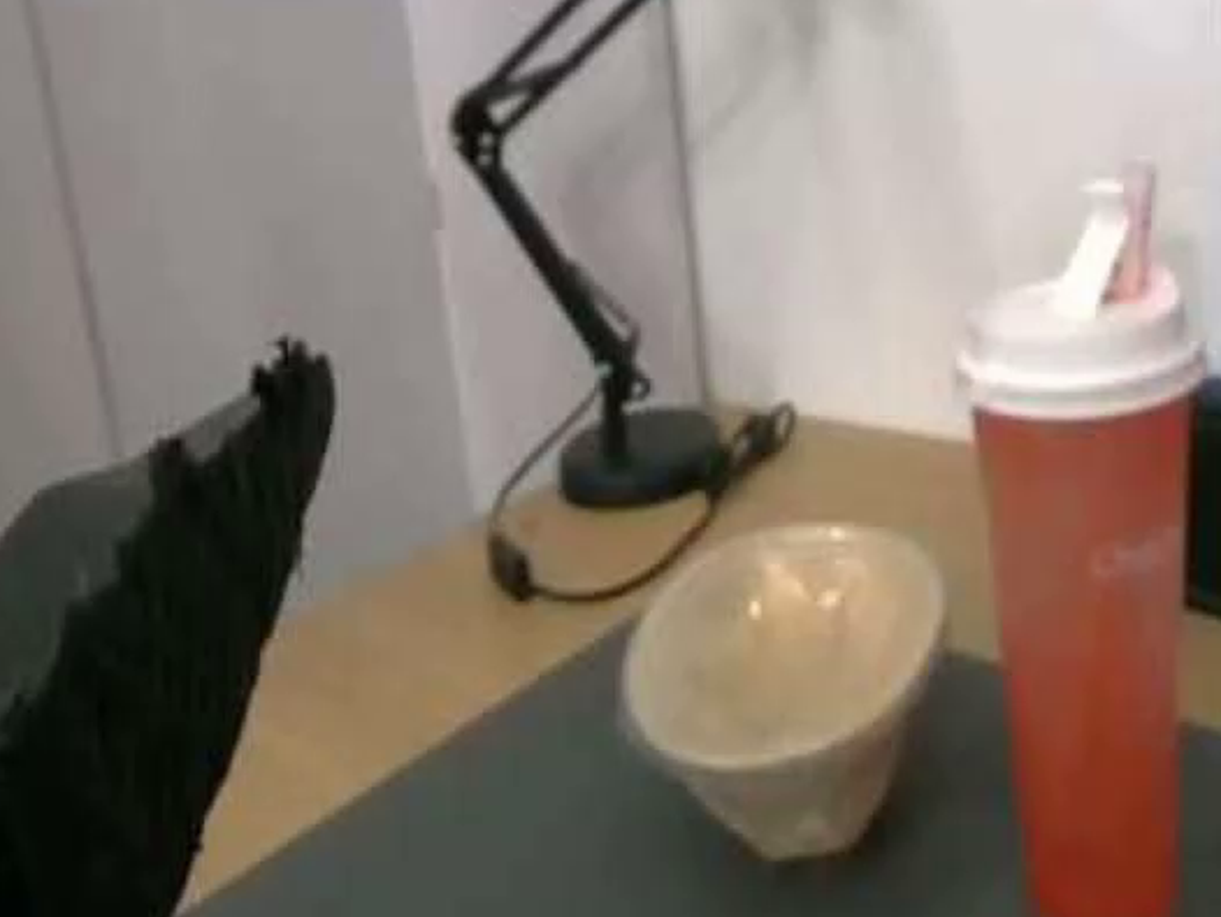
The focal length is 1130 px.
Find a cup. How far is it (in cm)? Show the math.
Location: (1092, 653)
Edges: (993, 584), (1184, 558)
Size in the image = sqrt((1184 - 993)**2 + (584 - 558)**2) = 193 px
Physical size ~ 6.7 cm
Depth = focal length * physical size / size in the image = 1130 * 6.7 / 193 = 39.2 cm
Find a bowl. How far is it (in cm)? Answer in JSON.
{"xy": [785, 690], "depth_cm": 59.1}
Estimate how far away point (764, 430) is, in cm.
98.3
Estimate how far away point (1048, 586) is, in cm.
40.7
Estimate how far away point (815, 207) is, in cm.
103.7
